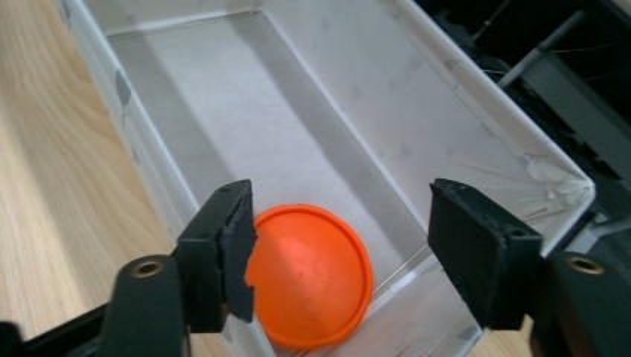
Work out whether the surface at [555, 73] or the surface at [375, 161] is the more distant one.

surface at [555, 73]

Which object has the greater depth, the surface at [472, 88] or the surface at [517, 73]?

surface at [517, 73]

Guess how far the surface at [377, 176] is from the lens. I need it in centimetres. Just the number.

43.3

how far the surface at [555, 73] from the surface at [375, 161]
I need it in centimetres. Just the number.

136.7

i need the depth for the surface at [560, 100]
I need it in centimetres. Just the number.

138.0

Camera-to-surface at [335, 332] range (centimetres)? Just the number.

31.6

